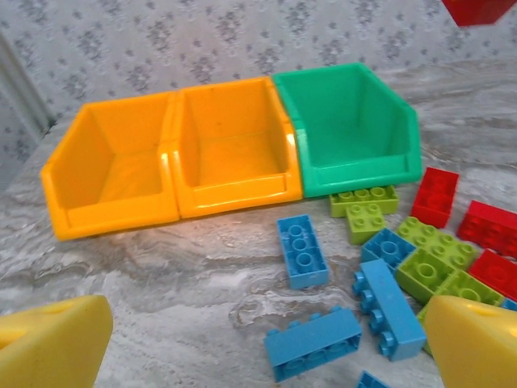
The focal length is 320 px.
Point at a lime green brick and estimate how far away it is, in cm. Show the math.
Position in the image: (384, 197)
Opposite edges: (330, 203), (398, 199)
Size in the image = sqrt((398 - 330)^2 + (203 - 199)^2) = 68 px
Actual size: about 6.6 cm
Depth = focal length * actual size / size in the image = 320 * 6.6 / 68 = 31.1 cm
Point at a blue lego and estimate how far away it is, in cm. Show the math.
Position in the image: (308, 268)
Opposite edges: (284, 255), (319, 247)
Size in the image = sqrt((319 - 284)^2 + (255 - 247)^2) = 36 px
Actual size: about 3.2 cm
Depth = focal length * actual size / size in the image = 320 * 3.2 / 36 = 28.4 cm
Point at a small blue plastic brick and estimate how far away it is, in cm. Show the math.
Position in the image: (325, 339)
Opposite edges: (268, 358), (358, 322)
Size in the image = sqrt((358 - 268)^2 + (358 - 322)^2) = 97 px
Actual size: about 6.4 cm
Depth = focal length * actual size / size in the image = 320 * 6.4 / 97 = 21.1 cm
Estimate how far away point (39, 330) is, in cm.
6.9
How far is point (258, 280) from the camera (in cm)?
27.8
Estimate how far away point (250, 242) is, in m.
0.310
